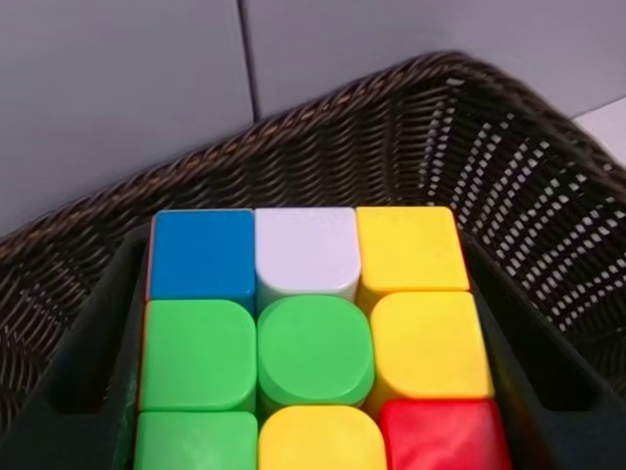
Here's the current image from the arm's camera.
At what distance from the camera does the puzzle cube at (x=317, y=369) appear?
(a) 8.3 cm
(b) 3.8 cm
a
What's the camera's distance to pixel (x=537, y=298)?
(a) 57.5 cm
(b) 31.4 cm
b
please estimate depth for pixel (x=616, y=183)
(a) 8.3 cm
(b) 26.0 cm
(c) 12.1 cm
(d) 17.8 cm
b
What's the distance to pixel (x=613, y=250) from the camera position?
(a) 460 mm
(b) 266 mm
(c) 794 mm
b
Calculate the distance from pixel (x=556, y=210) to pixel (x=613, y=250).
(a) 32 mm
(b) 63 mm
a
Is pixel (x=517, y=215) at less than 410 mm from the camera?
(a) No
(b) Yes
b
